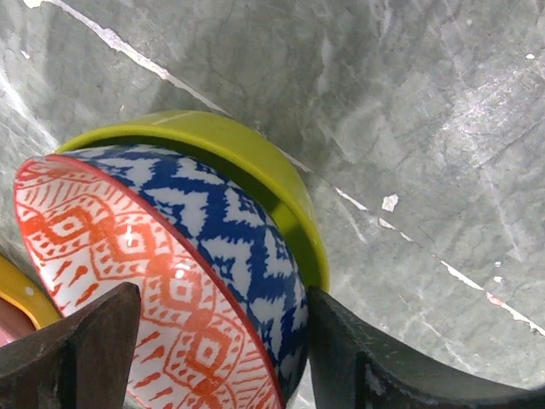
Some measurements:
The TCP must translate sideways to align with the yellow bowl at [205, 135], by 0.004 metres left.
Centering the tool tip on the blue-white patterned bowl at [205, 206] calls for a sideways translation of 0.002 metres left.
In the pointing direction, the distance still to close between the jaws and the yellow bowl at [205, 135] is 0.025 metres.
